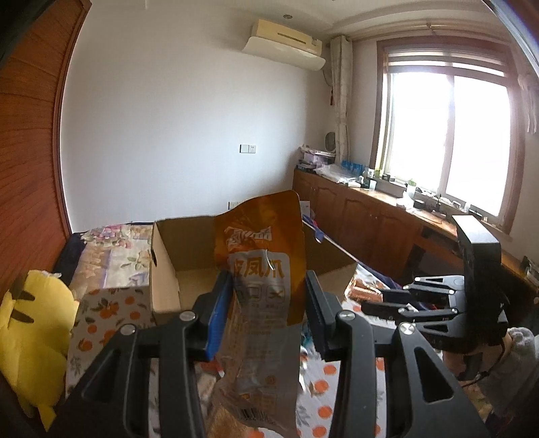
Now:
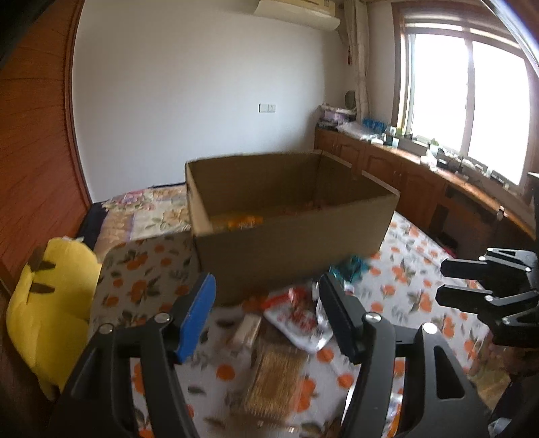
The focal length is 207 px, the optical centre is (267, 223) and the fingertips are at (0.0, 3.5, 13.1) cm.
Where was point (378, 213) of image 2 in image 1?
[335, 280]
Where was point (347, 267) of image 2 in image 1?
[301, 332]
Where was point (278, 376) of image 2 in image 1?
[229, 428]
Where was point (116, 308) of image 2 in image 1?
[90, 353]
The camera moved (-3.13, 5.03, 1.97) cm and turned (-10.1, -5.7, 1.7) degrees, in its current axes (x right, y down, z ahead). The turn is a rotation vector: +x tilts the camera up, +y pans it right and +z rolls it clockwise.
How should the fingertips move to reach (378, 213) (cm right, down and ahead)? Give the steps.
Match in image 1: (335, 280)
Lens distortion: too large to triangulate
Depth ≈ 27.3 cm
Right of the camera ≈ 16.2 cm
Down from the camera ≈ -1.4 cm
From the fingertips = (right, down, depth) - fingertips = (16.2, -1.4, 27.3) - (0.0, 3.5, 13.1) = (16.2, -4.9, 14.2) cm
Is that point where the fingertips would close? no
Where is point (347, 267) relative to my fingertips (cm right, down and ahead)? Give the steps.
Match in image 1: (301, 332)
Lens distortion: large, but it mostly cancels out here
With the camera's turn undone = (301, 332) rotated by (10.1, 5.7, -1.7) degrees = (322, 289)
Shift in x = 322 - 347 = -25 px
Pixels from centre = 322 - 267 = 55 px
Depth = (focal length · move right - pixels from centre · move ahead) / shift = (207 · (-3.13) - 55 · 1.97) / (-25) = (-647.91 - 108.35) / (-25) = -756.26 / (-25) = 30.3 cm
Right of the camera ≈ 12.5 cm
Down from the camera ≈ 6.9 cm
From the fingertips = (right, down, depth) - fingertips = (12.5, 6.9, 30.3) - (0.0, 3.5, 13.1) = (12.5, 3.4, 17.2) cm
Is that point where the fingertips would close? no
